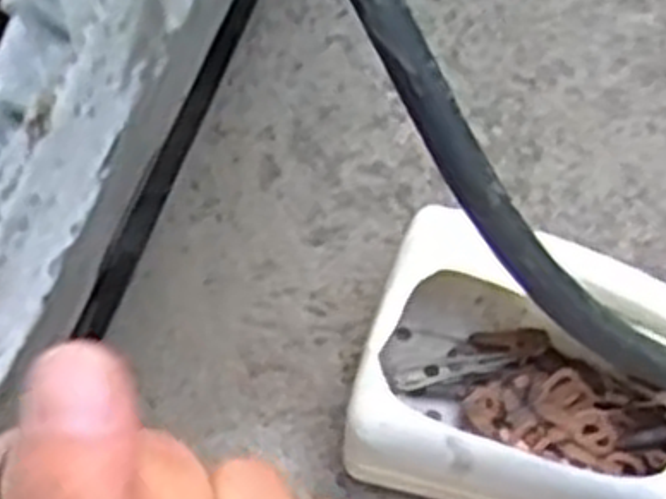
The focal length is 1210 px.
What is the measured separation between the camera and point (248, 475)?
0.890 feet

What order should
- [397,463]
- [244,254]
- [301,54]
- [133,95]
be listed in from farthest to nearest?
[301,54]
[244,254]
[397,463]
[133,95]

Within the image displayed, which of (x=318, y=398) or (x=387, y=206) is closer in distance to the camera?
(x=318, y=398)

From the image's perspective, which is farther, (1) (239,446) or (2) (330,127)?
(2) (330,127)

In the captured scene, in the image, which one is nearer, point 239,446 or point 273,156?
point 239,446

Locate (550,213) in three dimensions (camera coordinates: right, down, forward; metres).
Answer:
(0.152, -0.025, 0.840)

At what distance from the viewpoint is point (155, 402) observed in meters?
0.762

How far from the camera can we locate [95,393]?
229 millimetres

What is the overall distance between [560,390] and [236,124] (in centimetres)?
30.3

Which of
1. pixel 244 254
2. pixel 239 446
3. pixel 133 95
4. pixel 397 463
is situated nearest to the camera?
pixel 133 95

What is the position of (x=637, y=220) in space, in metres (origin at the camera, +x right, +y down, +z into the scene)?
(0.211, -0.020, 0.828)

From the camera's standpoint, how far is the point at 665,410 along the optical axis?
2.410 feet

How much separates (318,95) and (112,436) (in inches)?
27.15

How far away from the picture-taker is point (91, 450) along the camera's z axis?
22.6cm

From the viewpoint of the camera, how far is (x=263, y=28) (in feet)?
2.999

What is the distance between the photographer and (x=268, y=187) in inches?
33.56

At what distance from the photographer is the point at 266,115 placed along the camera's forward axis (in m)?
0.877

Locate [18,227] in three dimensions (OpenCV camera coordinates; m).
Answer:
(-0.080, -0.006, 0.311)

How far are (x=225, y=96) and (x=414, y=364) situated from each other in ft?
0.809

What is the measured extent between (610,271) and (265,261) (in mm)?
232

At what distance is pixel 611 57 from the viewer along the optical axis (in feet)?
2.983

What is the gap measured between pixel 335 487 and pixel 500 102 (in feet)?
1.008

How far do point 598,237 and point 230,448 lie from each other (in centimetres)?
28.8
